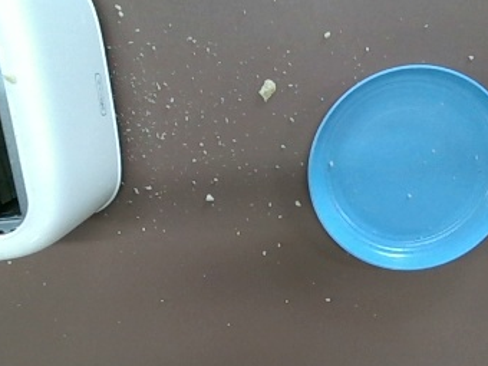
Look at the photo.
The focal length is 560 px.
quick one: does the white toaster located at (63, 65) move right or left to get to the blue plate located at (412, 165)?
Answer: right
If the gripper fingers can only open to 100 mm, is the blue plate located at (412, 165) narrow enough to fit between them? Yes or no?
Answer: No.
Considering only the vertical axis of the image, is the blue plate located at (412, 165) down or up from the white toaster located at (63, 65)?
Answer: down
